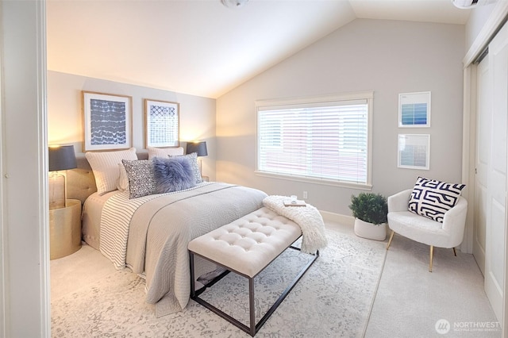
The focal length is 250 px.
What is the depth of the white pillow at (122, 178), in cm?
292.4
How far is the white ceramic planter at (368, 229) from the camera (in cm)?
312.9
